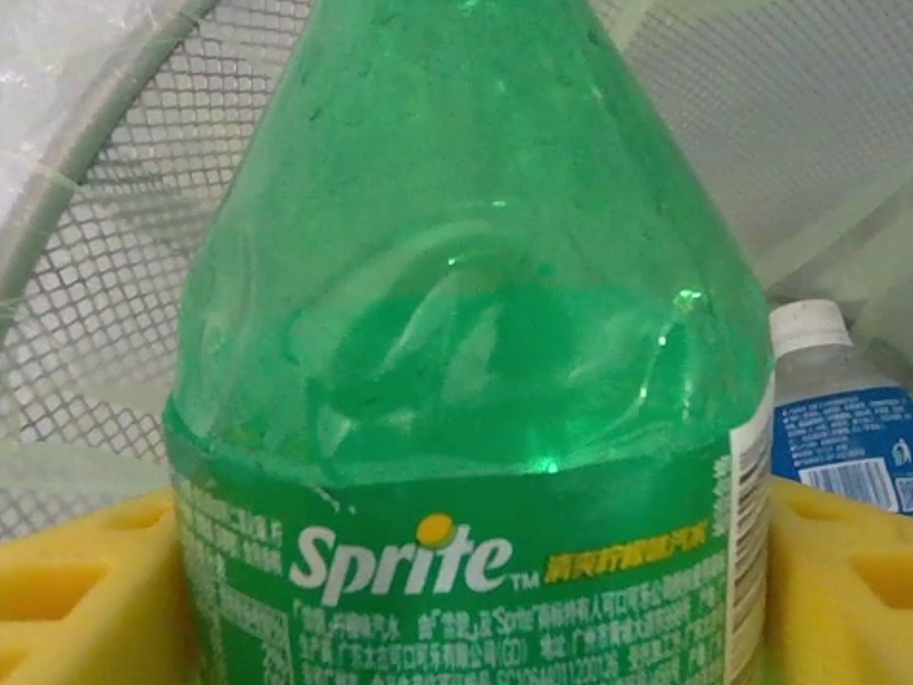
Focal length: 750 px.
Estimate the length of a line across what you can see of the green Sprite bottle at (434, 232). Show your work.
Physical size ≈ 5.3 cm
Opposite edges: (208, 232), (729, 232)
Size in the image = 729 - 208 = 521 px
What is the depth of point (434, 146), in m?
0.066
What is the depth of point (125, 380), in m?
0.134
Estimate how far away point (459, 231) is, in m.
0.063
